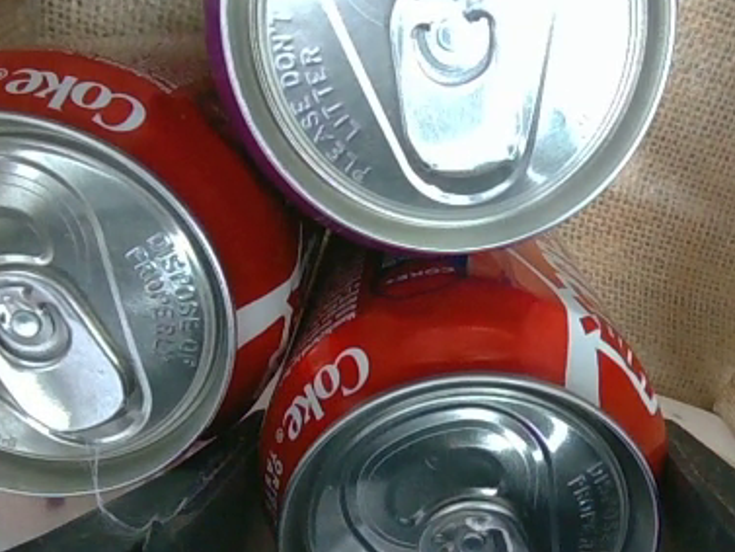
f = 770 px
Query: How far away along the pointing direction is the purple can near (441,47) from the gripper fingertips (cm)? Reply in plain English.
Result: That'd be 0.5 cm.
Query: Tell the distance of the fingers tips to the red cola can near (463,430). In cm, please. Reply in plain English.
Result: 5.1 cm in a straight line.
